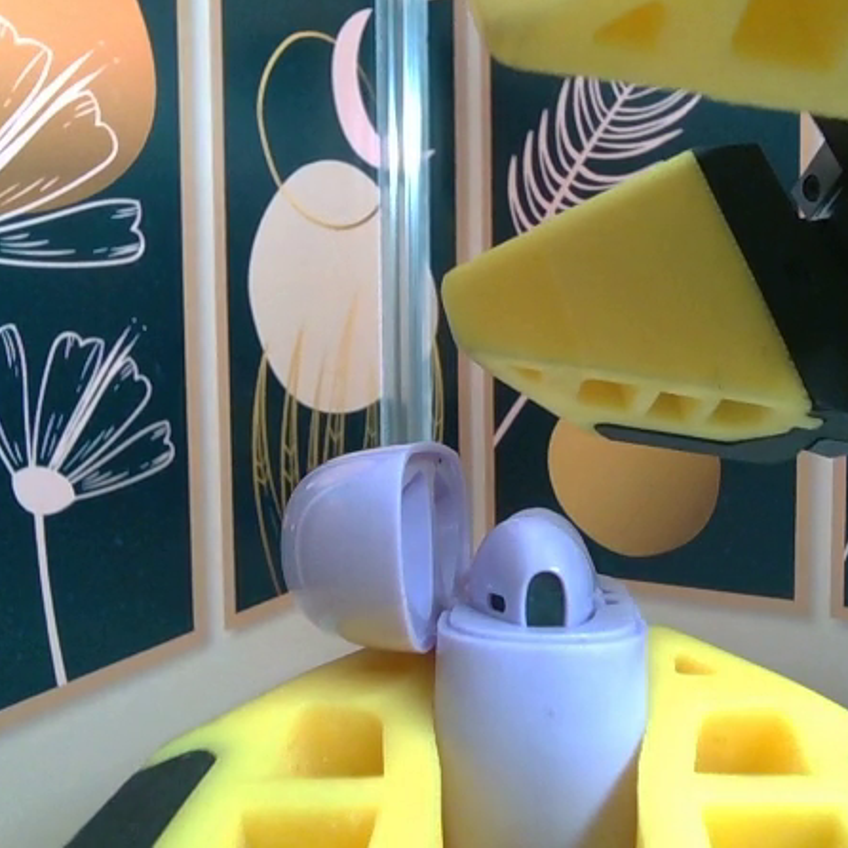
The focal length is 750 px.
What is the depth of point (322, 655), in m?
0.741
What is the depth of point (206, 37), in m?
0.600
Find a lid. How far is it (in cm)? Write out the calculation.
Position in the image: (375, 535)
Edge pixels: (375, 449), (375, 647)
Apparent size = 647 - 449 = 198 px
True size ≈ 2.0 cm
Distance from the camera = focal length × true size / apparent size = 750 × 2.0 / 198 = 7.6 cm
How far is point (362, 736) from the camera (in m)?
0.071
